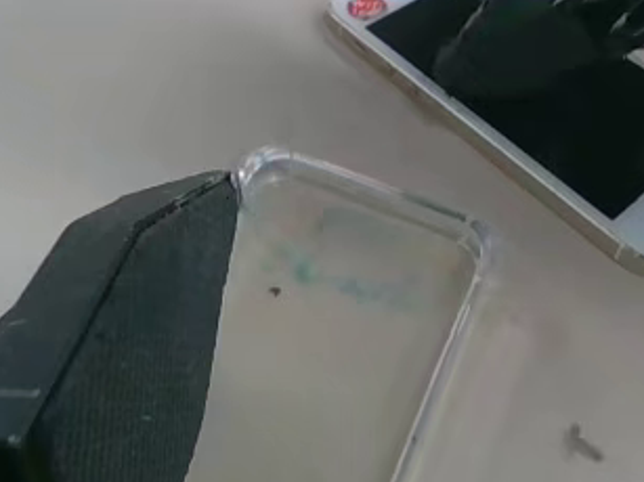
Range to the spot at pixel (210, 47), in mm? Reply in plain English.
The distance from the camera to the spot at pixel (210, 47) is 215 millimeters.
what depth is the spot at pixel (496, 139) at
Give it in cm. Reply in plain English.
The z-distance from the camera to the spot at pixel (496, 139) is 19.2 centimeters.
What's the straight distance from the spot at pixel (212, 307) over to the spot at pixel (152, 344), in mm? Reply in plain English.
Measured in 3D, the distance from the spot at pixel (212, 307) to the spot at pixel (152, 344) is 19 millimeters.
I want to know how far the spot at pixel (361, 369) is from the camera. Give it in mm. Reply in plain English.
Looking through the camera, the spot at pixel (361, 369) is about 163 millimeters away.
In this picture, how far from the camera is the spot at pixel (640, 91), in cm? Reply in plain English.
Looking through the camera, the spot at pixel (640, 91) is about 19.9 centimeters away.
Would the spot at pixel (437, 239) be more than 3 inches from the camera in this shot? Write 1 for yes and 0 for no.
1
